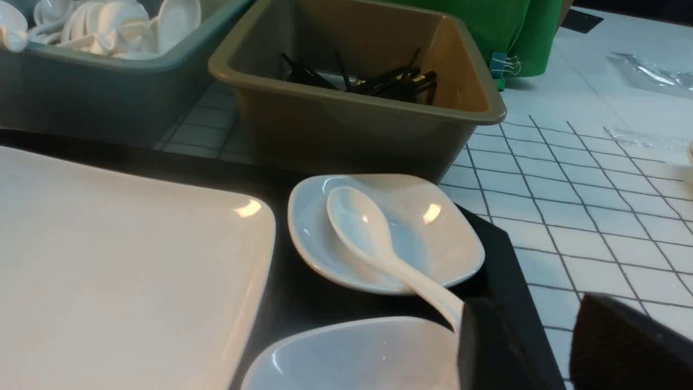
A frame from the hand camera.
(1) Which one is closer up, the spot at (67,206) or the spot at (17,120)?
Solution: The spot at (67,206).
(2) Does the spot at (392,373) or the spot at (457,239) sit farther from the camera?
Solution: The spot at (457,239).
(3) Checking: how far is the spot at (67,206) from the spot at (677,246)? Answer in inches.
Solution: 18.7 in.
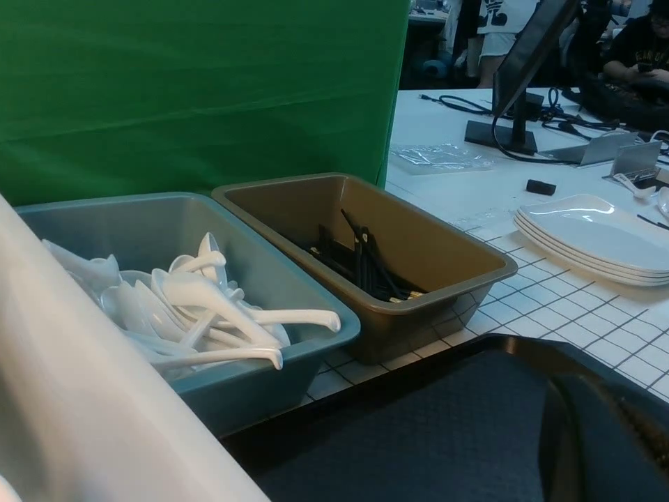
(4) Which one is closer up, the spot at (336,461) or the spot at (242,121)?
Solution: The spot at (336,461).
(5) Does the spot at (182,344) or the spot at (313,200) sit farther from the camera?
Solution: The spot at (313,200).
(6) Checking: how far is the spot at (361,343) from the spot at (372,422)? Answer in inches.
Solution: 3.4 in.
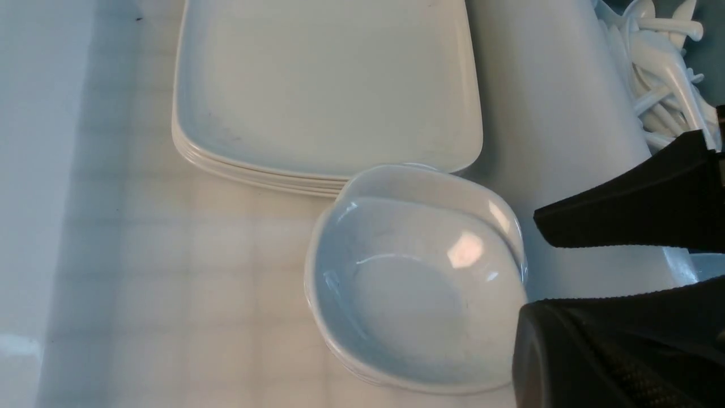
(7) Which one is closer up, the spot at (571,387) or the spot at (51,165)?
Solution: The spot at (571,387).
(8) Checking: how far is the spot at (157,156) from the spot at (476,111)? Answer in inches.
Solution: 10.1 in.
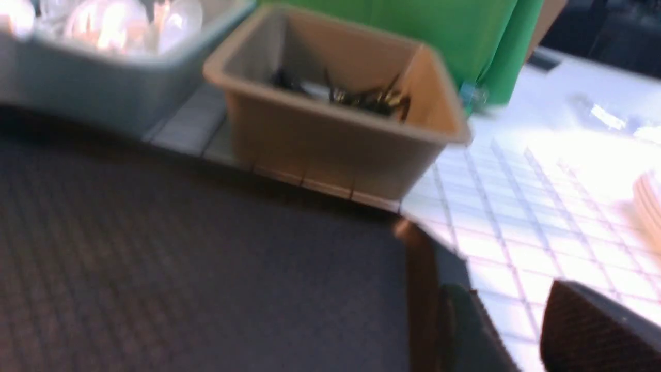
(9) Which one is closer up, the spot at (600,192) or the spot at (169,110)?
Solution: The spot at (169,110).
(10) Checking: how far is the spot at (71,80) from the spot at (604,250)? Answer in inches.
Solution: 19.7 in.
